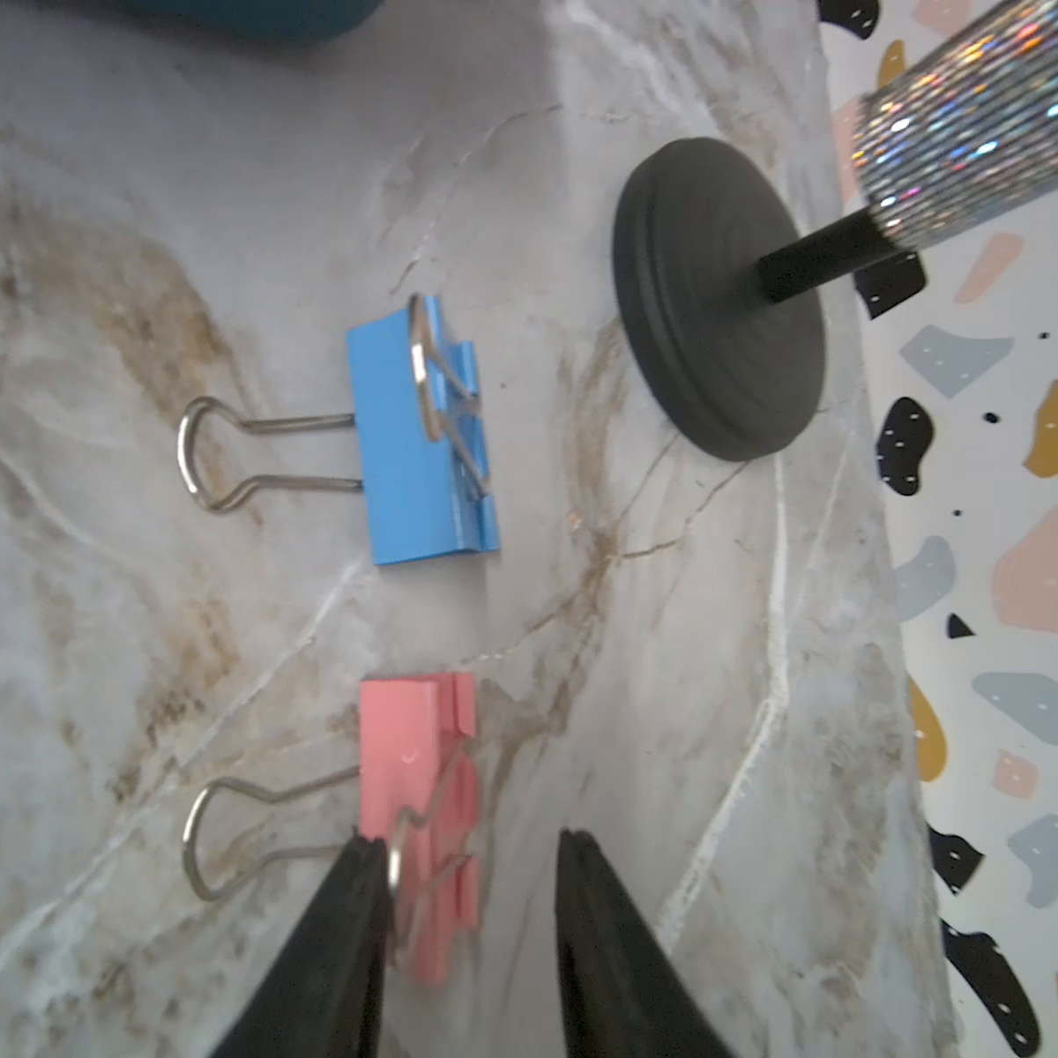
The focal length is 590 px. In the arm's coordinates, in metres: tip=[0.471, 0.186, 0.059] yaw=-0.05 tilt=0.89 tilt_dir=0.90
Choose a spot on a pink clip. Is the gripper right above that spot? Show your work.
Pink clip: at (418, 742)
Spot straight below the gripper: (417, 836)
Offset right in the image ≈ 0.001 m
Offset up in the image ≈ 0.015 m
Image right, in the arm's axes = (cos(yaw), sin(yaw)) = (cos(-0.05), sin(-0.05)) = (0.999, -0.050)
Image up, in the arm's axes = (-sin(yaw), cos(yaw)) = (0.050, 0.999)
Move = offset right × image right + offset up × image up = 0.001 × (0.999, -0.050) + 0.015 × (0.050, 0.999) = (0.002, 0.015) m
Target = tip + move = (0.471, 0.186) + (0.002, 0.015) = (0.473, 0.201) m
Distance to move = √(0.002² + 0.015²) = 0.015 m
Lined up (within 0.02 m)? 0.015 < 0.02, so yes
